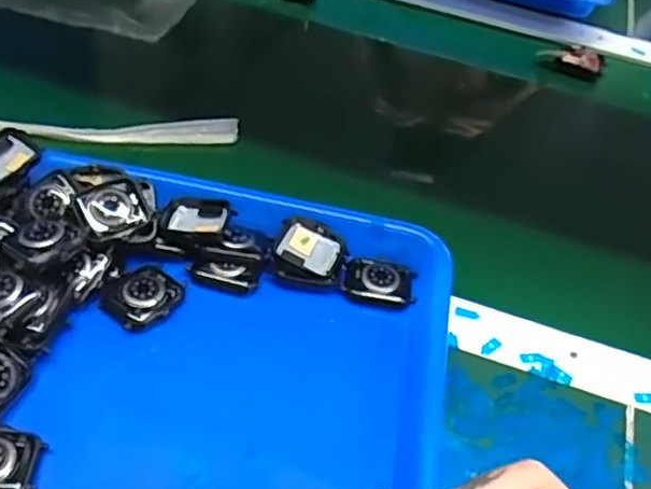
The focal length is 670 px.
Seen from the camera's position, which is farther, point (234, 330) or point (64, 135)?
point (64, 135)

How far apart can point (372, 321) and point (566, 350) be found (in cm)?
12.6

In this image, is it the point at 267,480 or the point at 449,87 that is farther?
the point at 449,87

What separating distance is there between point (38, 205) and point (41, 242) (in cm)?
4.2

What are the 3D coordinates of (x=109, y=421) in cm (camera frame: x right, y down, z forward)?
(-11.9, 9.8, 35.9)

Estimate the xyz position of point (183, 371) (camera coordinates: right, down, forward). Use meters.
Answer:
(-0.084, 0.075, 0.389)

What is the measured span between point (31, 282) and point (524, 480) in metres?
0.280

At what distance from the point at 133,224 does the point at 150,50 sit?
2.084m

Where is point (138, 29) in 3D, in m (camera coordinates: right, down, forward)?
(-0.248, -0.281, 0.902)

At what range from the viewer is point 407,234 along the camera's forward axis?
1.434ft

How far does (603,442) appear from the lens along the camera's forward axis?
15.14 inches

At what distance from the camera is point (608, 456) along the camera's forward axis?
379 millimetres

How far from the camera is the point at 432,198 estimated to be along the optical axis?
115.2 cm

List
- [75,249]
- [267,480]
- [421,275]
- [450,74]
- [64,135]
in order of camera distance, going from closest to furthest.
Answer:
[267,480] < [75,249] < [421,275] < [64,135] < [450,74]

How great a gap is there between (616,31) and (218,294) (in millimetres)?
544

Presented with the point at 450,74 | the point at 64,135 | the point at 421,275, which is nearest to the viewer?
the point at 421,275

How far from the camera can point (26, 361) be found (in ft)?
1.177

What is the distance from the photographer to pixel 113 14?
2.947 feet

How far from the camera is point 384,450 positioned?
0.364m

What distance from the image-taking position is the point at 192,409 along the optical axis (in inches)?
14.80

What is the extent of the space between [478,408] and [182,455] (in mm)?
173

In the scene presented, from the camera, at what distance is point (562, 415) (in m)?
0.393

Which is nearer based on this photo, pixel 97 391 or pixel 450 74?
pixel 97 391
